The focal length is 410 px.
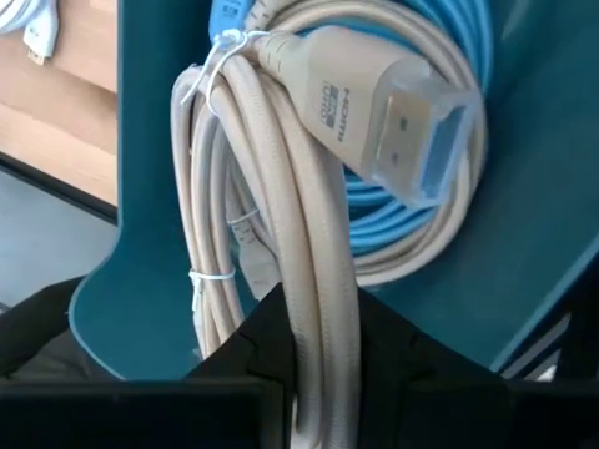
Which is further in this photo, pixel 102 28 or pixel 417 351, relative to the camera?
pixel 102 28

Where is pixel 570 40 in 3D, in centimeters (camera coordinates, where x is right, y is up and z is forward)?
(10.9, 7.4, 17.0)

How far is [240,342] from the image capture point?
0.069 meters

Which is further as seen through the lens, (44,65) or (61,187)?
(61,187)

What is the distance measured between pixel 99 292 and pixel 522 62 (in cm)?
24.0

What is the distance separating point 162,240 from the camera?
9.44 inches

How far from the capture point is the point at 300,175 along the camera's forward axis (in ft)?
0.260

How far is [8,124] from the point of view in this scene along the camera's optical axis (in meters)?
0.298

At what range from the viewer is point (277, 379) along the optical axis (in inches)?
2.28

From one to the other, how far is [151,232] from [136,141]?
0.060 m

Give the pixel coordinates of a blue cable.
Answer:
(381,228)

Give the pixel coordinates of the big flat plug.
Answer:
(371, 106)

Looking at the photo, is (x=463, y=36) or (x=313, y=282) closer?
(x=313, y=282)

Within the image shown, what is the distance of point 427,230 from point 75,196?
0.277m

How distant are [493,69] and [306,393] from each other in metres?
0.179

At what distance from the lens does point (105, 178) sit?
0.303 metres

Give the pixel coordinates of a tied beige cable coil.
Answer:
(270, 187)

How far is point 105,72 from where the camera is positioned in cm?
25.7

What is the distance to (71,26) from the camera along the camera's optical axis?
0.246 m

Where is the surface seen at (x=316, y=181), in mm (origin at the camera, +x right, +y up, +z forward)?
(3, 8, 78)
